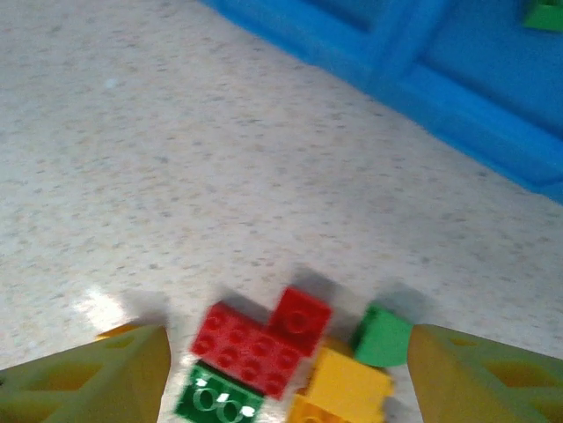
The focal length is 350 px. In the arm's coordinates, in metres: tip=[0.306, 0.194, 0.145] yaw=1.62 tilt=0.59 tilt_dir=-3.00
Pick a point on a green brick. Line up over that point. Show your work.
Green brick: pixel (382, 335)
Where the gripper would land: (299, 298)
Gap right in the image ≈ 0.046 m
Gap up in the image ≈ -0.019 m
Image right, in the arm's axes = (cos(yaw), sin(yaw)) = (cos(1.62), sin(1.62)) = (-0.049, 0.999)
Image up, in the arm's axes = (-sin(yaw), cos(yaw)) = (-0.999, -0.049)
Move = gap right × image right + gap up × image up = 0.046 × (-0.049, 0.999) + (-0.019) × (-0.999, -0.049) = (0.017, 0.047) m
New position = tip + move = (0.306, 0.194) + (0.017, 0.047) = (0.323, 0.241) m
Length of the move = √(0.017² + 0.047²) = 0.050 m
Already lined up (within 0.02 m)? 0.050 ≥ 0.02, so no
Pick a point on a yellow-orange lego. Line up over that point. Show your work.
Yellow-orange lego: pixel (347, 389)
Where the gripper would land: (299, 298)
Gap right in the image ≈ 0.026 m
Gap up in the image ≈ -0.048 m
Image right, in the arm's axes = (cos(yaw), sin(yaw)) = (cos(1.62), sin(1.62)) = (-0.049, 0.999)
Image up, in the arm's axes = (-sin(yaw), cos(yaw)) = (-0.999, -0.049)
Move = gap right × image right + gap up × image up = 0.026 × (-0.049, 0.999) + (-0.048) × (-0.999, -0.049) = (0.047, 0.028) m
New position = tip + move = (0.306, 0.194) + (0.047, 0.028) = (0.353, 0.222) m
Length of the move = √(0.047² + 0.028²) = 0.055 m
Already lined up (within 0.02 m)? 0.055 ≥ 0.02, so no
